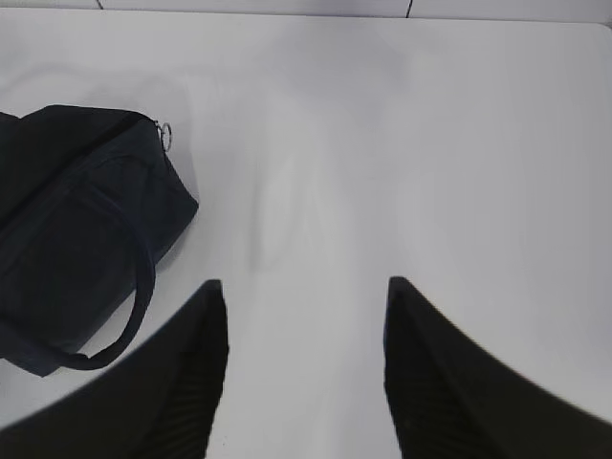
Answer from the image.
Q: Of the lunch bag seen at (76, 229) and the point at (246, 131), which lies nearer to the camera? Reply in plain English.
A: It looks like the lunch bag seen at (76, 229) is nearer.
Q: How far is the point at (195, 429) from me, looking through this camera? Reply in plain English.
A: Approximately 0.090 m.
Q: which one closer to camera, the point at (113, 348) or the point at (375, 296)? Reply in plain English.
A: That would be the point at (113, 348).
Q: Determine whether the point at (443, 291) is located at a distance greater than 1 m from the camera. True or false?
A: False.
